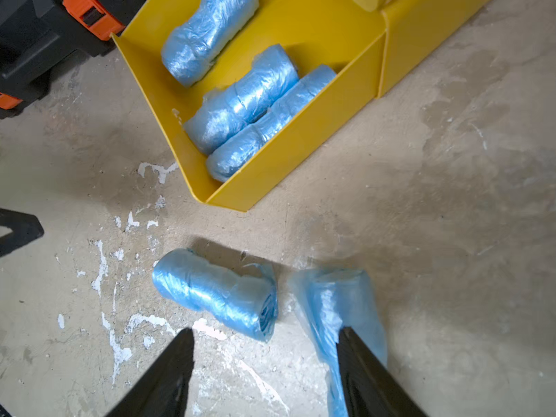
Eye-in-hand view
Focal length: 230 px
How far ahead of the fingertips, along the approach axis, is the blue roll at pixel (201, 285)? (in centimeters) A rough figure will do. 7 centimeters.
Relative to the gripper, how far over to the left or right is the blue roll at pixel (201, 285)? (in centimeters) A rough figure will do. Left 5 centimeters.
Fingertips: closer than 30 centimeters to the yellow drawer at pixel (370, 45)? True or false? True.
